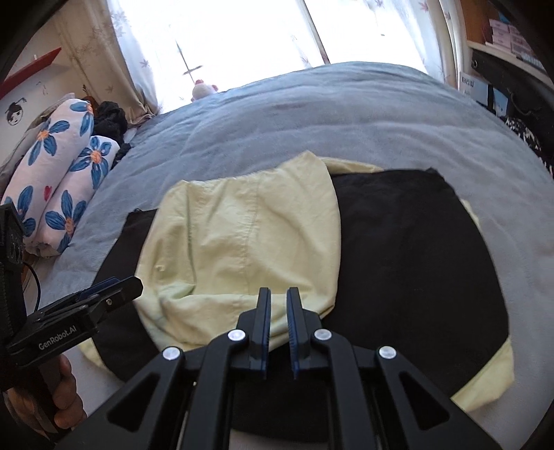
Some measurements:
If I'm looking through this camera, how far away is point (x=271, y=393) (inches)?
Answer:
Around 5.4 inches
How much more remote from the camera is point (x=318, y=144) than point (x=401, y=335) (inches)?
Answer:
Around 8.4 inches
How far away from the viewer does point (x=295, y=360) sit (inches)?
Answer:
Around 2.6 inches
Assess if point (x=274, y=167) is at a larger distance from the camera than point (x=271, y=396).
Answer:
Yes
